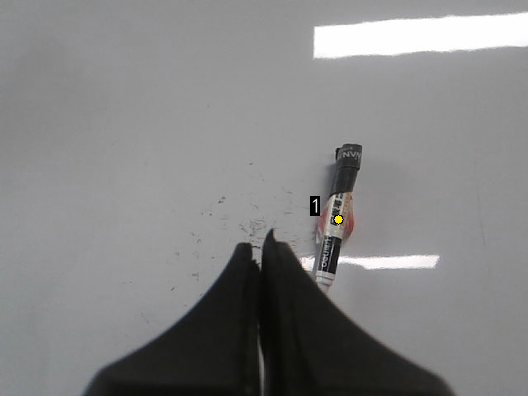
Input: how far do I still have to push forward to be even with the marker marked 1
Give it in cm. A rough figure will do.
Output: 19 centimeters in the pointing direction.
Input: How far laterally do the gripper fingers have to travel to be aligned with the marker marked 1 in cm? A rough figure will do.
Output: 6 centimeters to the right, approximately.
